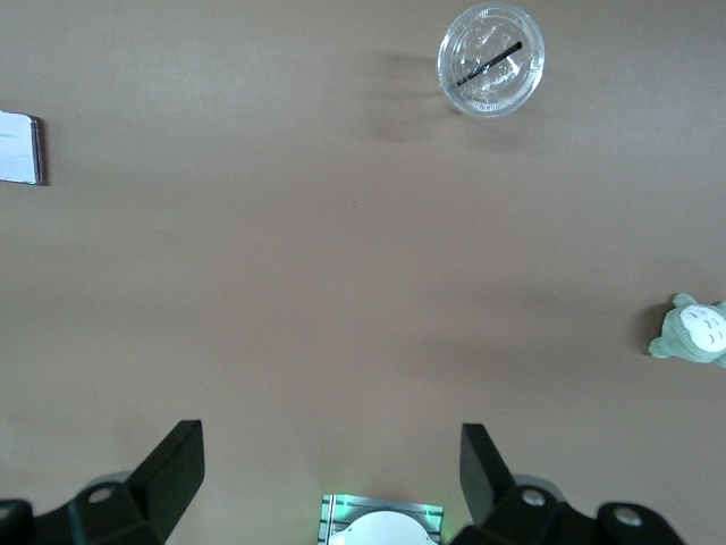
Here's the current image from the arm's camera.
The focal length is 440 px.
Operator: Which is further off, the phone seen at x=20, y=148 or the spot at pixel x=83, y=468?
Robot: the spot at pixel x=83, y=468
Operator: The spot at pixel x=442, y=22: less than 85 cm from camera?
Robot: yep
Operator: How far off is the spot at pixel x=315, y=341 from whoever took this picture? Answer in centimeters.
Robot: approximately 63 cm
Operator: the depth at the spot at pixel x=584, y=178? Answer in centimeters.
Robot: approximately 57 cm
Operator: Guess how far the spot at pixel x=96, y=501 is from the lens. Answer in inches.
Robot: approximately 4 in
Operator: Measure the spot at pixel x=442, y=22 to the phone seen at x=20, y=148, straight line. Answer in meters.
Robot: approximately 0.55 m
